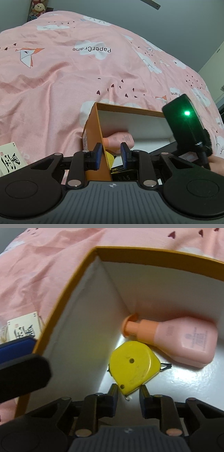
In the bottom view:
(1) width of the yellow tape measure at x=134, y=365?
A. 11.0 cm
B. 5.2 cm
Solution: B
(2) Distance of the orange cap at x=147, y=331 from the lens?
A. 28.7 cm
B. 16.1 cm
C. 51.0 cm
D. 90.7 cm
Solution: B
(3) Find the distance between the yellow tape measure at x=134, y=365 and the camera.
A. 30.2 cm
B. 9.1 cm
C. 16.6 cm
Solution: C
